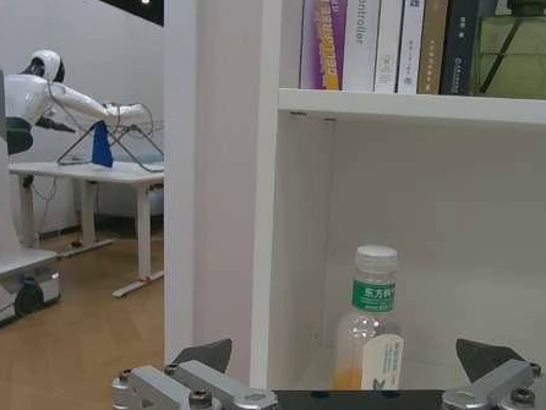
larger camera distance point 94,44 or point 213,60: point 94,44
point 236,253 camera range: 29.2 in
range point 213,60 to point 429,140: 12.9 in
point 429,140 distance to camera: 24.2 in
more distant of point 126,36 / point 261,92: point 126,36
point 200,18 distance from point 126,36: 193.4 in
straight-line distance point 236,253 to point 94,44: 182.0 in
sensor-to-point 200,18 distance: 28.0 in
